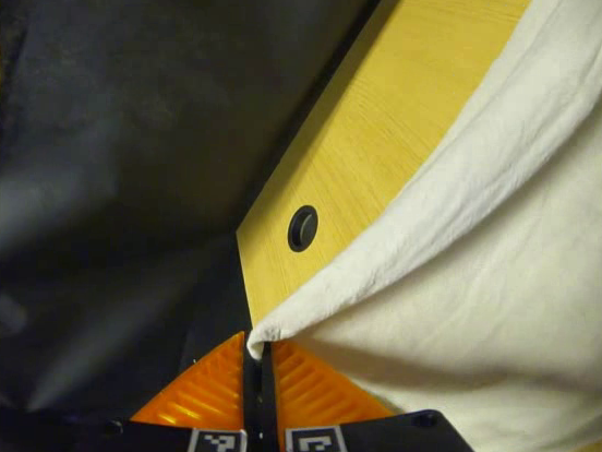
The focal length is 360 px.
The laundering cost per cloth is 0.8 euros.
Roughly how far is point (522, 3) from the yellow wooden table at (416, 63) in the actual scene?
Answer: 12.6 centimetres
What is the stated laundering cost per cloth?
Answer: 0.8 euros
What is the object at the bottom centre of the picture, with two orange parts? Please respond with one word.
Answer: Gripper
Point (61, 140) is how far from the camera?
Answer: 24.6 centimetres
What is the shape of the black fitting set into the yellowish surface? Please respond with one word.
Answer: Round
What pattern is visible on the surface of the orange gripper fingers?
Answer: The orange gripper fingers have a series of parallel ridges.
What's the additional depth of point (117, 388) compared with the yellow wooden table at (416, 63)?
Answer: 19.8 centimetres
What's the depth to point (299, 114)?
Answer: 39.1 centimetres
